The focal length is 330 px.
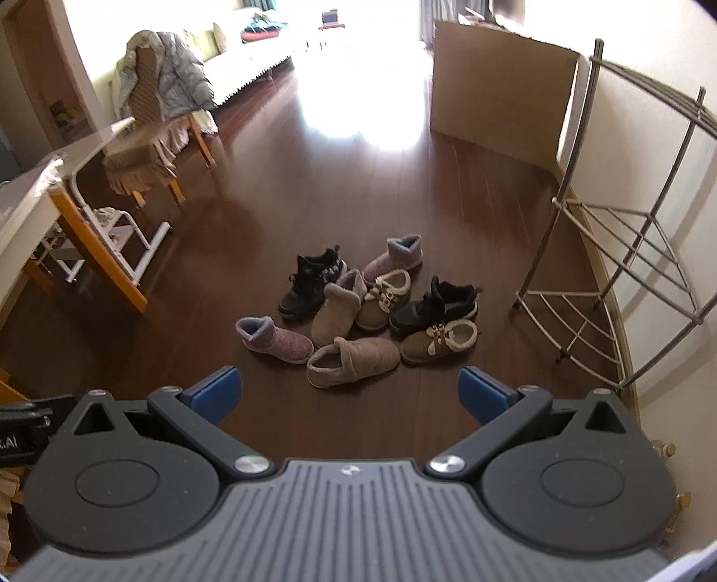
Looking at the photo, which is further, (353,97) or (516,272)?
(353,97)

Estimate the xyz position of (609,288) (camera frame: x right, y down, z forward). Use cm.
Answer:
(91.7, -2.1, 91.7)

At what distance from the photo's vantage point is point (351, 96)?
2.29m

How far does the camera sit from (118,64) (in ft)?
5.59

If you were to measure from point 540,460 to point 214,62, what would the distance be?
3.64m

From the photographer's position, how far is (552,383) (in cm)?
88.8

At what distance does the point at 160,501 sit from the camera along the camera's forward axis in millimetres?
42

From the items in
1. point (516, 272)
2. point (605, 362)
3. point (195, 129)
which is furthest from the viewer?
point (195, 129)

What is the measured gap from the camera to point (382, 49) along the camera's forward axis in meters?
3.29

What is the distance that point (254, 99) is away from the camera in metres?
2.57

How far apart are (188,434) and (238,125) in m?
2.67

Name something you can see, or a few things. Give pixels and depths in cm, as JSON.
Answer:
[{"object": "dark wooden floor", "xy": [278, 211], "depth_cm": 149.9}, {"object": "chair", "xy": [153, 130], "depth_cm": 144.0}]

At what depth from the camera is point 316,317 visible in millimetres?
1067

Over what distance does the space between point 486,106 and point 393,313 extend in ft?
4.37

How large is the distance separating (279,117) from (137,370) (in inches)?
78.35

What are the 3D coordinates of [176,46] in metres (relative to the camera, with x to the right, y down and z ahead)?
(-0.943, -1.342, 1.244)

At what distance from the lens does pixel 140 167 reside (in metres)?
1.42

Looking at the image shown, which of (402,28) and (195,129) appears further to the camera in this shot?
(402,28)
